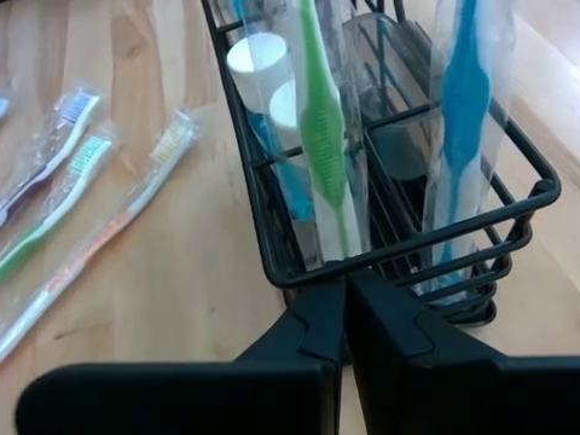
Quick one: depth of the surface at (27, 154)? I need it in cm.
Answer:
about 29.5 cm
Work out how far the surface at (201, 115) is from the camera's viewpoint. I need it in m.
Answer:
about 0.278 m
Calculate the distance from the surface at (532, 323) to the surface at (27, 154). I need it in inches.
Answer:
about 13.3 in
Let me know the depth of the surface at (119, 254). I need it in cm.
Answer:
about 23.2 cm
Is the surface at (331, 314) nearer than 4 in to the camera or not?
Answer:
yes
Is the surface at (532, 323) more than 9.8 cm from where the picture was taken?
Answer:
yes
